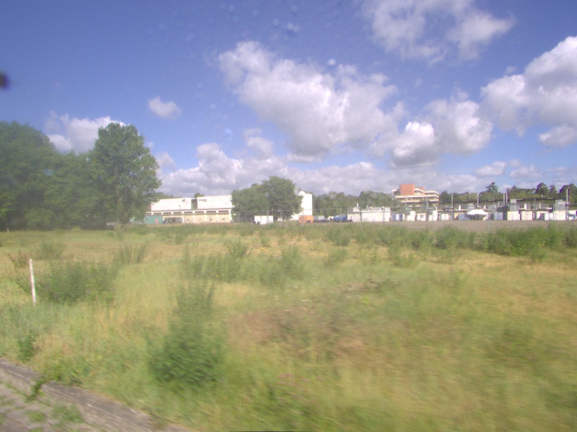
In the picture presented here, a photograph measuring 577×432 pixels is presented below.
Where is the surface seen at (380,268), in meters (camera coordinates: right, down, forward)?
(2.29, 1.26, 8.98)

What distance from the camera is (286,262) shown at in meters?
8.19

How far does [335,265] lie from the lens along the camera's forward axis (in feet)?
25.2

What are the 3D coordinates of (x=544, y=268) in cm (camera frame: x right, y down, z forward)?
(640, 126, 926)

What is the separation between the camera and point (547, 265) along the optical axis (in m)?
9.75

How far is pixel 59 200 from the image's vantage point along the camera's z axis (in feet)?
129

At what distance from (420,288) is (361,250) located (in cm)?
807

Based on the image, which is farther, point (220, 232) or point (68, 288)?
point (220, 232)

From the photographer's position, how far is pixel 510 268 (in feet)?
30.9

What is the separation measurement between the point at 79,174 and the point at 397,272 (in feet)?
158

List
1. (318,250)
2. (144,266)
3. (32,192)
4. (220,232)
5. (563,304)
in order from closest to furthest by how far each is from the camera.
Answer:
(563,304) < (144,266) < (318,250) < (220,232) < (32,192)

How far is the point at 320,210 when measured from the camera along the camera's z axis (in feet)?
101

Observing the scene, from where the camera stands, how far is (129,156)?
35.5 metres

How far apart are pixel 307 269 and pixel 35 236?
2860 centimetres

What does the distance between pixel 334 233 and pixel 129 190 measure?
1257 inches

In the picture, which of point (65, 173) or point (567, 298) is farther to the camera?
point (65, 173)

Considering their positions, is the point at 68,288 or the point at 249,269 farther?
the point at 249,269

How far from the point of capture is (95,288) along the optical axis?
5.16 metres

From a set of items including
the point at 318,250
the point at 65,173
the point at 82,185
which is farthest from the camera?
the point at 65,173

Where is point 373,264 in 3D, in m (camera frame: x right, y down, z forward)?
(2.24, 1.25, 9.49)

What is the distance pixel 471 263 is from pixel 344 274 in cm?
480

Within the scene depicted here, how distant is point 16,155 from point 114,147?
16243mm

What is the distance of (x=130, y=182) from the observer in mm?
42148
